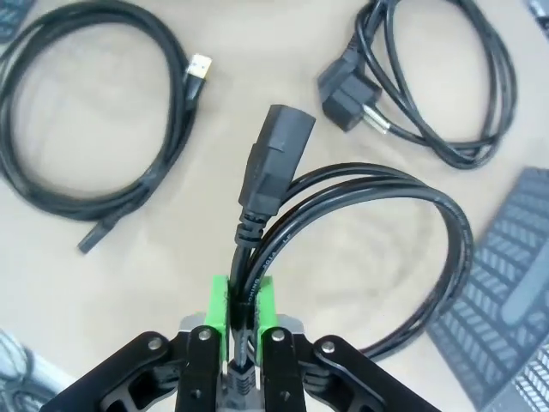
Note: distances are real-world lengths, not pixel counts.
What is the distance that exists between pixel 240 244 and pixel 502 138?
226mm

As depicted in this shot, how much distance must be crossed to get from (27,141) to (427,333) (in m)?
0.39

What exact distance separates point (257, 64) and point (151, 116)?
0.08 meters

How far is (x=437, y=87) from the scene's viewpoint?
20.4cm

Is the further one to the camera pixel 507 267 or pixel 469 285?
pixel 469 285

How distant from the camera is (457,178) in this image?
228 millimetres

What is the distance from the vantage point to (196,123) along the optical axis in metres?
0.20

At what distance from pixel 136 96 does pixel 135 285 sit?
0.474 feet

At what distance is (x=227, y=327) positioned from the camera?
0.387 ft

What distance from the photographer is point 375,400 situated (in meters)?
0.07

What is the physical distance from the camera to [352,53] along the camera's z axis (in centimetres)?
17.7

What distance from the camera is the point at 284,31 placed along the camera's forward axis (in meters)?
0.18

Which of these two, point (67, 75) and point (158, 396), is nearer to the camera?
point (158, 396)

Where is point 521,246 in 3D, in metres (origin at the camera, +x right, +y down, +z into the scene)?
(0.202, 0.027, 0.198)

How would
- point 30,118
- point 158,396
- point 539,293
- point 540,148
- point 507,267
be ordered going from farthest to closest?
point 540,148 > point 507,267 > point 30,118 > point 539,293 > point 158,396

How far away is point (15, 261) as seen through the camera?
214mm

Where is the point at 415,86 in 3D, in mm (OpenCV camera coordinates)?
(105, -94, 203)

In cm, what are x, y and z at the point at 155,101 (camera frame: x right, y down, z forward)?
(-8.0, -7.5, 19.1)

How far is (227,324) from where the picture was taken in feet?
0.39

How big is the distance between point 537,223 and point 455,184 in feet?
0.27

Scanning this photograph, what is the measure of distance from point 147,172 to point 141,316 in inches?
4.99

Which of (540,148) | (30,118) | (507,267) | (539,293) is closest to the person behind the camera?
(539,293)

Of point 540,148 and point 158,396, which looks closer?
point 158,396
